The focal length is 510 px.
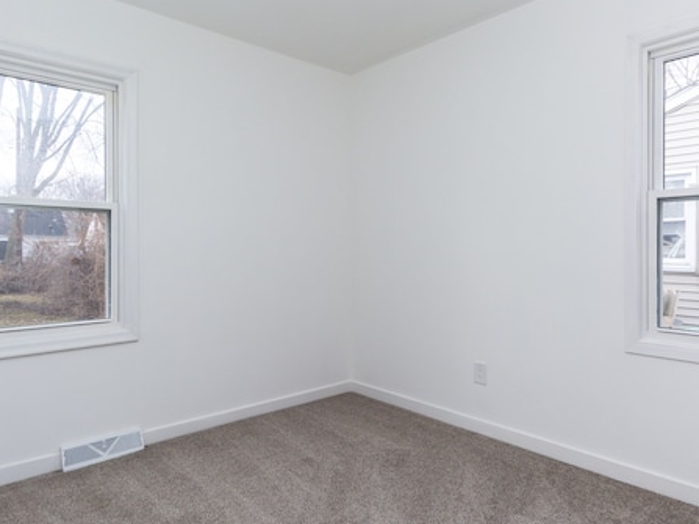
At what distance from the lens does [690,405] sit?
2.31m

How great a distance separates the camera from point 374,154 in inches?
148

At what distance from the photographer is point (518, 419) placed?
2928 mm

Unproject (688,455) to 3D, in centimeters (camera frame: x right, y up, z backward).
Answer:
(148, -85, -230)

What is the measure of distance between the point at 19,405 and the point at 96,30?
1.96 metres

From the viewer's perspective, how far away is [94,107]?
2.82 m

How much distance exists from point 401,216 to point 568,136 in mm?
1236

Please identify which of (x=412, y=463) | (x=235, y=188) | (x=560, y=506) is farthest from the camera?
(x=235, y=188)

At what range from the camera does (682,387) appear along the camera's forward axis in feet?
7.65

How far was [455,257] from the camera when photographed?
3.24m

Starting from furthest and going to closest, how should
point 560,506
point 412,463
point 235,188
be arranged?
point 235,188
point 412,463
point 560,506

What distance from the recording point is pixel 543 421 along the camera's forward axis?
9.24 ft

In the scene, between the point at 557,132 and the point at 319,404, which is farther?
the point at 319,404

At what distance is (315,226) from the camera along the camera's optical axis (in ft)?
12.3

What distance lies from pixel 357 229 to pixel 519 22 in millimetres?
1759

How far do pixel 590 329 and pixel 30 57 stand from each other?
10.1ft

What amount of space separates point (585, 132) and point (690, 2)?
0.66 metres

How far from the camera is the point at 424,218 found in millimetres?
3425

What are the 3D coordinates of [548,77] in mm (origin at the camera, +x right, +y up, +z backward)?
(1051, 981, -2749)

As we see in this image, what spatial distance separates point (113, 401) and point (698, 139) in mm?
3184

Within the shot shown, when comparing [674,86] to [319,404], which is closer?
[674,86]

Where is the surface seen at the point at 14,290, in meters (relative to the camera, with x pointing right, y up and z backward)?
(-1.70, -0.14, -2.57)

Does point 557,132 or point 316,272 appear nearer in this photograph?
point 557,132
